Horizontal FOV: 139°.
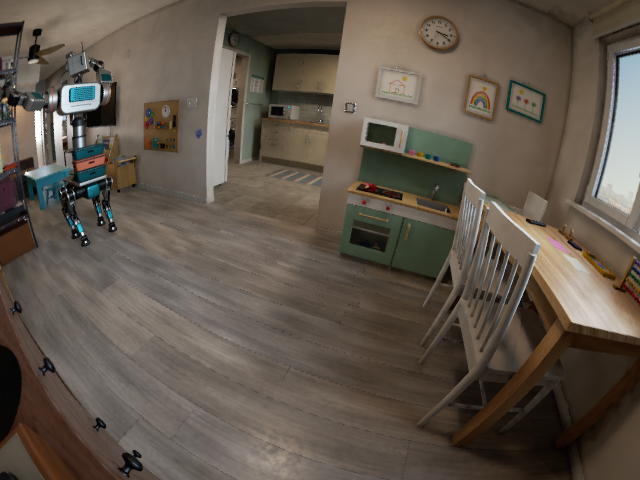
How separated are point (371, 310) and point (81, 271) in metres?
2.084

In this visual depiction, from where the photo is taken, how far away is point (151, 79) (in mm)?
2340

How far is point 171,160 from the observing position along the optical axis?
8.830 feet

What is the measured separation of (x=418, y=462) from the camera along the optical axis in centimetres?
71.5

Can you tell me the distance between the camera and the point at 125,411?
0.704m

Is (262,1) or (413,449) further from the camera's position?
(262,1)

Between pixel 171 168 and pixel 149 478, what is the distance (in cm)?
312.1

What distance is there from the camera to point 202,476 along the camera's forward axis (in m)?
0.583

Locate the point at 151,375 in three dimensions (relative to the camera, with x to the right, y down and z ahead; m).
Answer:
(-0.755, 0.607, 0.902)

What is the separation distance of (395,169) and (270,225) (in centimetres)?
124.1

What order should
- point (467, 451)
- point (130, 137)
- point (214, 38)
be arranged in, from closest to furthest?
point (467, 451), point (214, 38), point (130, 137)

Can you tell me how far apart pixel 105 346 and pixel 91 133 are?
4.341m

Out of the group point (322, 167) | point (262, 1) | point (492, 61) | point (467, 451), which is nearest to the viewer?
point (467, 451)

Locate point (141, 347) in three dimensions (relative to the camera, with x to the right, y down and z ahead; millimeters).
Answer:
(-881, 531, 1017)

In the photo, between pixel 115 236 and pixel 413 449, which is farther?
pixel 115 236

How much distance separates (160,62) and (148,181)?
1569mm

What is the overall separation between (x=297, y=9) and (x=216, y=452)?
398.8cm

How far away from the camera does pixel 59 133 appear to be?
11.763 ft

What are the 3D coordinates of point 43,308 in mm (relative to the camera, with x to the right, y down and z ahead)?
(-1752, 434, 962)

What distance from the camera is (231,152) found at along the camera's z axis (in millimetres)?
5125

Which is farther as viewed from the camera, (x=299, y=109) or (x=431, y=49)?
(x=299, y=109)

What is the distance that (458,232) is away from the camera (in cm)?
136.0

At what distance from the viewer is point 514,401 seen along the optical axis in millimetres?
580
